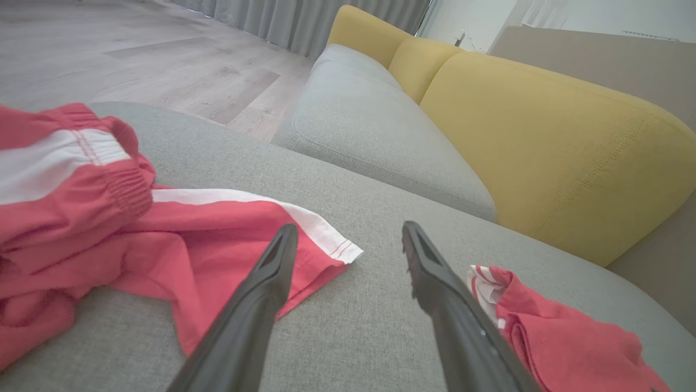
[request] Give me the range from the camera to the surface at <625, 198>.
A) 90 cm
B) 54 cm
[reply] B
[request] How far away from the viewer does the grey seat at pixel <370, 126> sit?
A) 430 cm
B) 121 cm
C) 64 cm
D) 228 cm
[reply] C
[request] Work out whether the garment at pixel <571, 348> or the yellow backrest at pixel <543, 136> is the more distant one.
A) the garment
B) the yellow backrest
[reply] B
